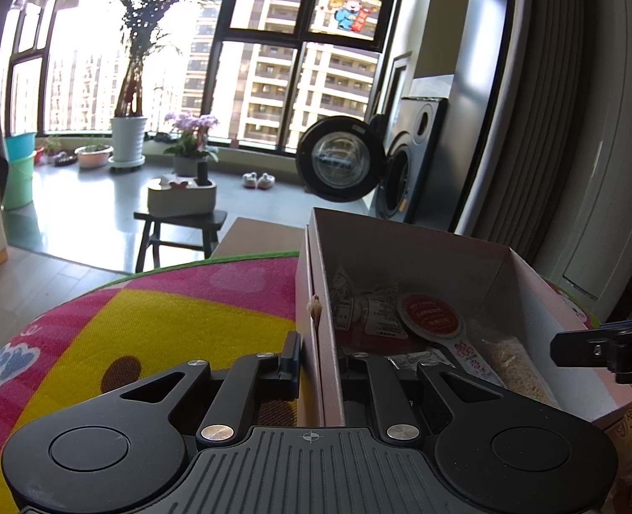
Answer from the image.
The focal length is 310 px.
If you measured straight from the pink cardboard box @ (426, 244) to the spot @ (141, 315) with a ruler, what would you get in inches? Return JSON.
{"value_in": 8.8}
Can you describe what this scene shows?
A black gripper is at the edge of an open box holding several packaged items, next to a brightly patterned cloth. Behind it is a bright room with large windows, potted plants, a small dark stool and a front-loading machine with its round door open. Tall buildings can be seen outside.
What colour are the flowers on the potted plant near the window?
The flowers are light purple.
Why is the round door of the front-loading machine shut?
It isn't shut; it's open.
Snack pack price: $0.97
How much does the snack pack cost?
The snack pack costs $0.97.
